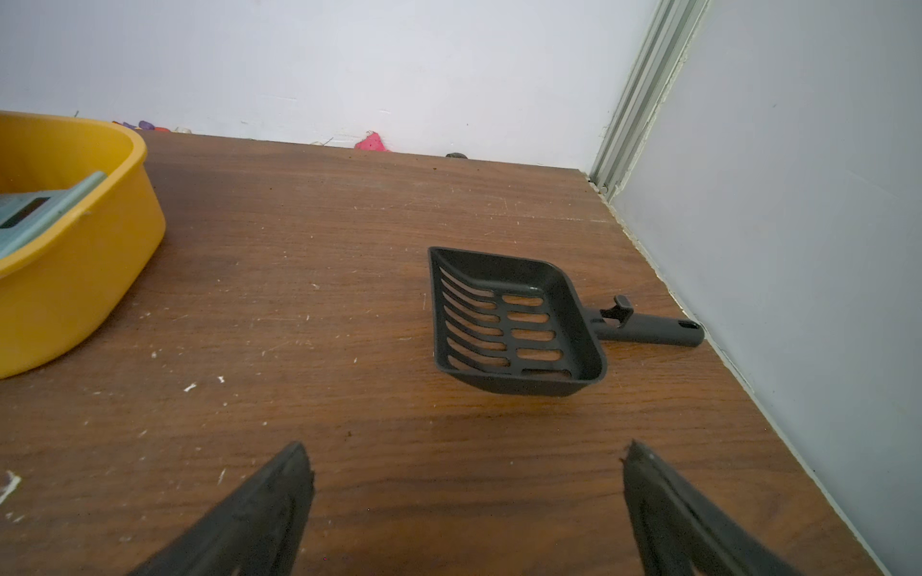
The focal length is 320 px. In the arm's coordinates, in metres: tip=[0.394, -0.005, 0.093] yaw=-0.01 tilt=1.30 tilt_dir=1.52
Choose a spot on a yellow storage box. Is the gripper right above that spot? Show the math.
Yellow storage box: at (91, 269)
Going straight down, the gripper lands at: (437, 538)
Offset right in the image ≈ -0.200 m
Offset up in the image ≈ 0.096 m
Image right, in the arm's axes = (cos(yaw), sin(yaw)) = (cos(-0.01), sin(-0.01)) = (1.000, -0.010)
Image up, in the arm's axes = (-sin(yaw), cos(yaw)) = (0.010, 1.000)
Move = offset right × image right + offset up × image up = -0.200 × (1.000, -0.010) + 0.096 × (0.010, 1.000) = (-0.199, 0.098) m
New position = tip + move = (0.394, -0.005) + (-0.199, 0.098) = (0.195, 0.093) m
Length of the move = √((-0.199)² + 0.098²) = 0.222 m
Lined up (within 0.02 m)? 0.222 ≥ 0.02, so no
